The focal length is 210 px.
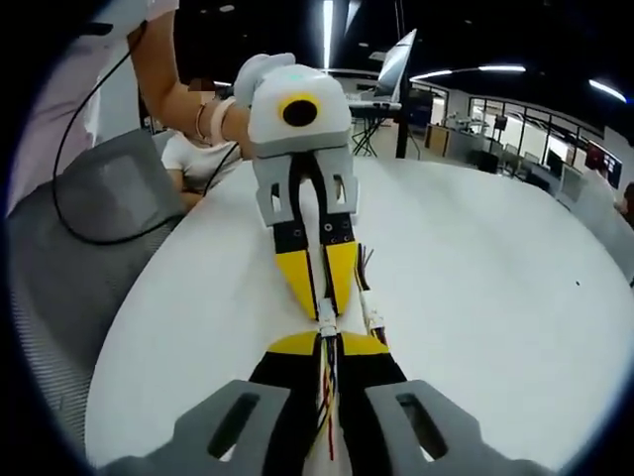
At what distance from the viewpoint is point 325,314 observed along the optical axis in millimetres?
134

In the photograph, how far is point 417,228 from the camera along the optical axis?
0.782ft

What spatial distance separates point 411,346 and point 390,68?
28.14 inches

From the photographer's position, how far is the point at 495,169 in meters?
2.875

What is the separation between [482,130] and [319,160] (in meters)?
5.387

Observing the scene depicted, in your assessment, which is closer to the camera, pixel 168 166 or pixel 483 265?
pixel 483 265

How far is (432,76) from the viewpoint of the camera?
151.91 inches

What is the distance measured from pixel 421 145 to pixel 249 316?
5.295 m

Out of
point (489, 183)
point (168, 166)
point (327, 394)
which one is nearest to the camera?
point (327, 394)

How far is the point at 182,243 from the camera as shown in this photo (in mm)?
215

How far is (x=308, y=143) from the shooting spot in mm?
143

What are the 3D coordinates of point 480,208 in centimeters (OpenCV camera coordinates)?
(28.6, -5.4, 29.5)

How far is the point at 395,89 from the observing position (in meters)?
0.401

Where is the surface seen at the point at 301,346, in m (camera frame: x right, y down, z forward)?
(-0.010, 0.053, 0.092)

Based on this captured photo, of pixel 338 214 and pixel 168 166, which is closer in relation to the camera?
pixel 338 214

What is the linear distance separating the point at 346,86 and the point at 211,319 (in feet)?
20.204

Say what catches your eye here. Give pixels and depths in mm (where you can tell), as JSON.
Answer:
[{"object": "grey chair", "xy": [74, 288]}, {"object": "white connector bodies", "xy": [326, 319], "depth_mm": 130}, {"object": "stand", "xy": [402, 127], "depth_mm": 589}]

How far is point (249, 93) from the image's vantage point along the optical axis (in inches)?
4.61
